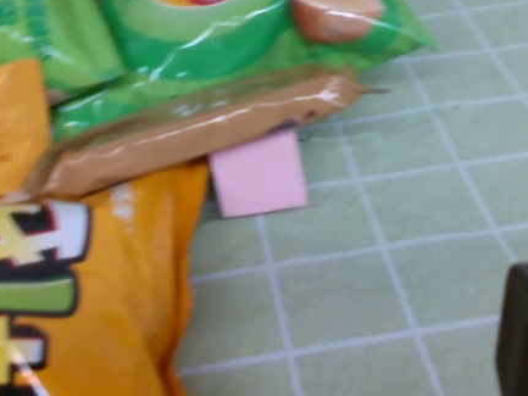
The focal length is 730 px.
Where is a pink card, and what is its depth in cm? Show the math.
Location: (259, 174)
Edges: (212, 182), (303, 166)
Size in pixels = √((303 - 212)² + (182 - 166)²) = 92 px
Actual size ≈ 3.8 cm
Distance from the camera = focal length · actual size / size in pixels = 730 · 3.8 / 92 = 30.2 cm
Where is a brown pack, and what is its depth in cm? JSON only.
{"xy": [193, 128], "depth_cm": 27.8}
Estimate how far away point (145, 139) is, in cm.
27.8
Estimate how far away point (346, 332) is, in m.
0.277
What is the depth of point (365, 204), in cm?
32.5
